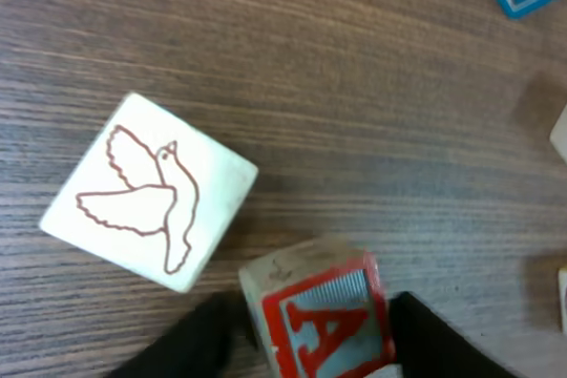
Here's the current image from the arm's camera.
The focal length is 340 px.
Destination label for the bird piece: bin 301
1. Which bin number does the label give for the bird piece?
Bin 301
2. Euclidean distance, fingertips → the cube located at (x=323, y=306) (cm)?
About 2.1 cm.
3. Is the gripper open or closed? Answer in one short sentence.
The gripper is closed around an object.
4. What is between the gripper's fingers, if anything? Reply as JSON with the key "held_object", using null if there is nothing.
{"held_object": "block with a red letter A and a red border"}
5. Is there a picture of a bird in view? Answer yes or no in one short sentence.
Yes, there is an outline of a bird on a white face.
